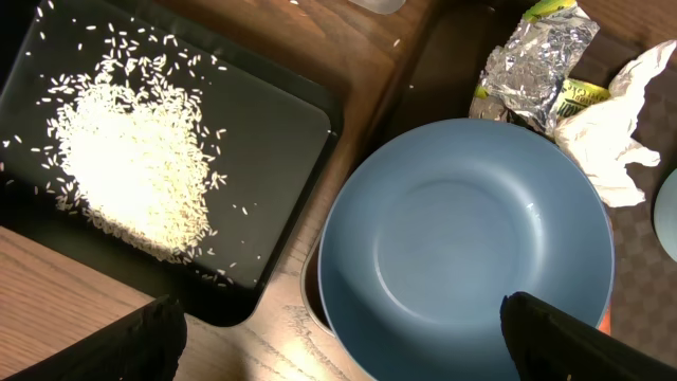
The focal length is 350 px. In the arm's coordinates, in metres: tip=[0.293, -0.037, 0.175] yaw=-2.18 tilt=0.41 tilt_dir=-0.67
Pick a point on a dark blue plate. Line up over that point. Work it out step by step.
Dark blue plate: at (467, 223)
Going straight down, the gripper lands at: (334, 230)
Gap right in the image ≈ 0.106 m
Gap up in the image ≈ 0.000 m
Image right, in the arm's axes = (cos(yaw), sin(yaw)) = (cos(-2.18), sin(-2.18)) = (-0.572, -0.820)
Image up, in the arm's axes = (-sin(yaw), cos(yaw)) = (0.820, -0.572)
Move = gap right × image right + gap up × image up = 0.106 × (-0.572, -0.820) + 0.000 × (0.820, -0.572) = (-0.061, -0.087) m
New position = tip + move = (0.293, -0.037) + (-0.061, -0.087) = (0.232, -0.124) m
Distance to move = √((-0.061)² + (-0.087)²) = 0.106 m
Lined up already (within 0.02 m)? 0.106 ≥ 0.02, so no
